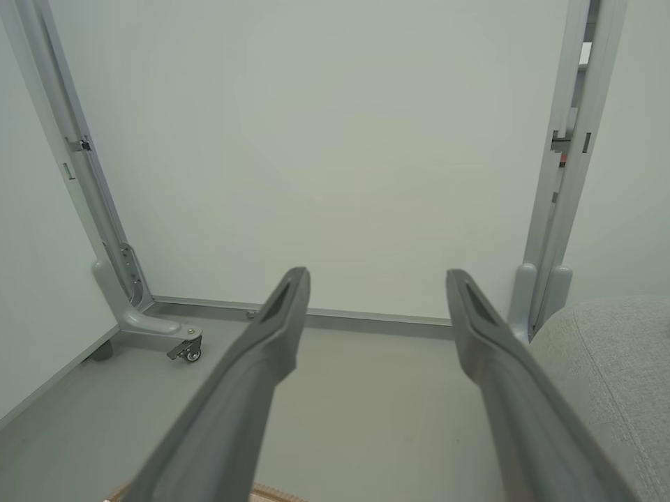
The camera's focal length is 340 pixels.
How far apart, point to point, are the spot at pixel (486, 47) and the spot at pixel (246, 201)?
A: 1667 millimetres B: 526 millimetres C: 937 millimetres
B

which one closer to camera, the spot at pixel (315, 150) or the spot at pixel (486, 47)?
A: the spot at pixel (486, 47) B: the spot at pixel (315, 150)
A

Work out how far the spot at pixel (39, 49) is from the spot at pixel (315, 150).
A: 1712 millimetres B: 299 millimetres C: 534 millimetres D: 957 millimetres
C

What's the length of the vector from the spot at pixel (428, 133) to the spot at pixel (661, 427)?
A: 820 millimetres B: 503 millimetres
B

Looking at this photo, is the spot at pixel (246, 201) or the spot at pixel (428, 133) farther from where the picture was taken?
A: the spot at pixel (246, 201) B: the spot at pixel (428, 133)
A

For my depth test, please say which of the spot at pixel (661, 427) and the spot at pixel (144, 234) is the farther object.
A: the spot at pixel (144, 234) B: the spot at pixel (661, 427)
A

